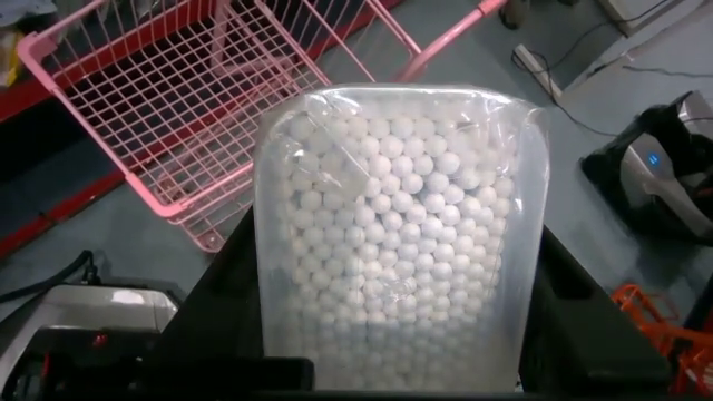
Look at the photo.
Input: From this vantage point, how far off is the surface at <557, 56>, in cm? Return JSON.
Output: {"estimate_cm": 162.0}
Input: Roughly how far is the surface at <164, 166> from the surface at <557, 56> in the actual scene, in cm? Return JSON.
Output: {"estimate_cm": 165.9}
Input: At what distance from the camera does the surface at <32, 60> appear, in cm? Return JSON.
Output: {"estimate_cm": 49.0}
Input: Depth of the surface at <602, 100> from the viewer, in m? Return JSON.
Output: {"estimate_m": 1.607}
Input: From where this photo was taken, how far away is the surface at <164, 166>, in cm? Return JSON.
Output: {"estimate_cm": 112.4}
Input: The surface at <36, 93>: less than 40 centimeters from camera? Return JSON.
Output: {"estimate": false}
